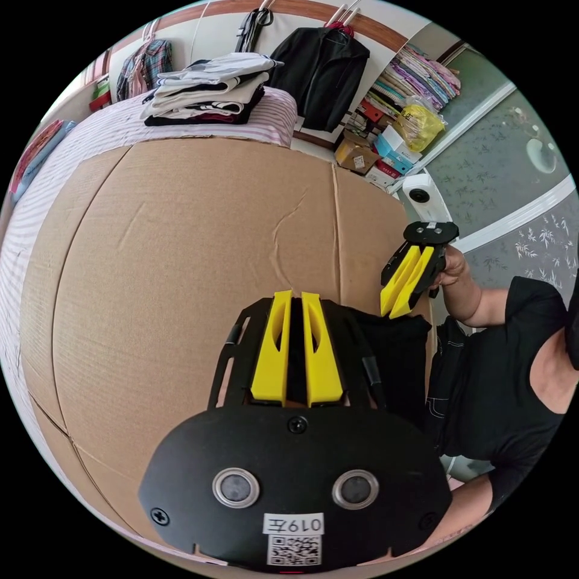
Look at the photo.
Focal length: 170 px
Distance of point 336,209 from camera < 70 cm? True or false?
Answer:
True
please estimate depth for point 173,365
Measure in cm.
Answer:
19.7 cm
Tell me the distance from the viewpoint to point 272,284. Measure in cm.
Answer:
26.7 cm
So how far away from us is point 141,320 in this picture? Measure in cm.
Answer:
19.5 cm
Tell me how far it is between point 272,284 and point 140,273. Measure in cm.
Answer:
22.5 cm
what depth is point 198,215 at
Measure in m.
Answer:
0.256 m
